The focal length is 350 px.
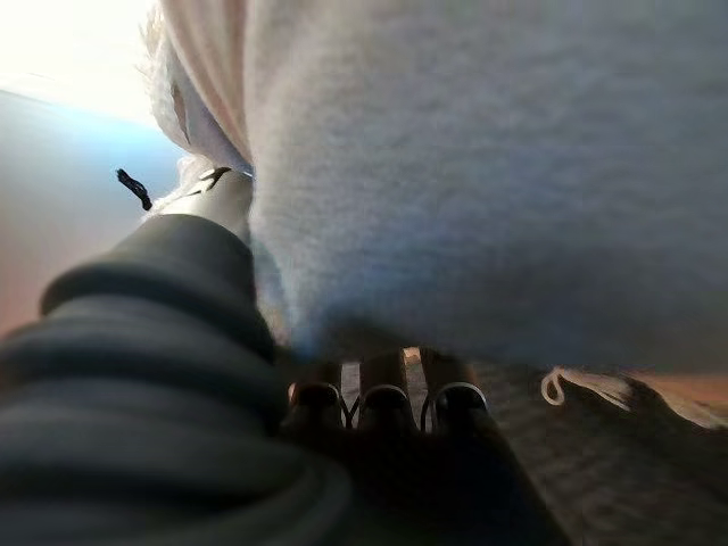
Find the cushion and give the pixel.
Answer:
[490,171]

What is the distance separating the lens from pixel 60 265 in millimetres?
494
